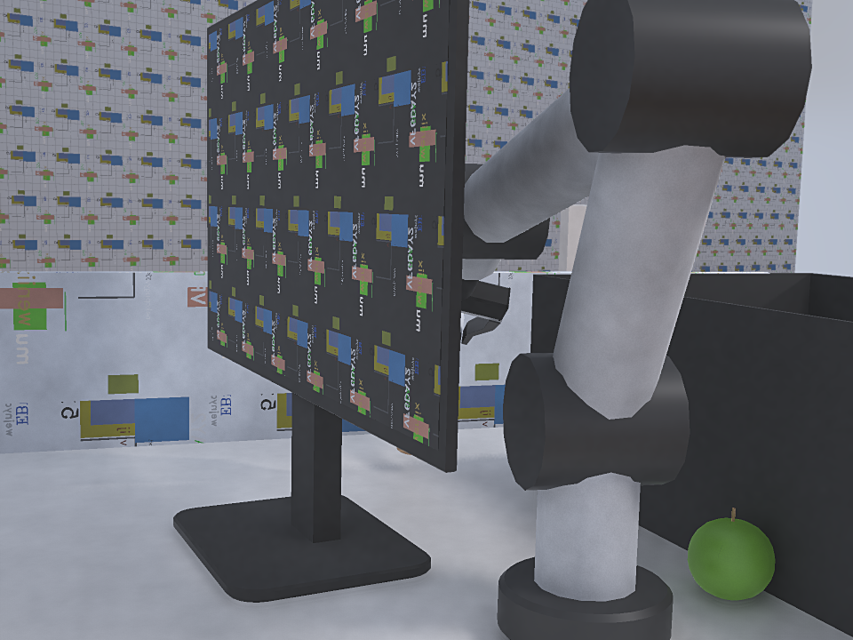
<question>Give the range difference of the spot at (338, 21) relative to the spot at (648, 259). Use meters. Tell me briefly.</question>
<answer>Roughly 0.149 m.</answer>
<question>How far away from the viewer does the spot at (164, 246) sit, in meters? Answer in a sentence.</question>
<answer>I'd estimate 3.727 m.</answer>
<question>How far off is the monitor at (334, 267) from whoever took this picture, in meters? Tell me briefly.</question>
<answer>About 0.752 m from the camera.</answer>
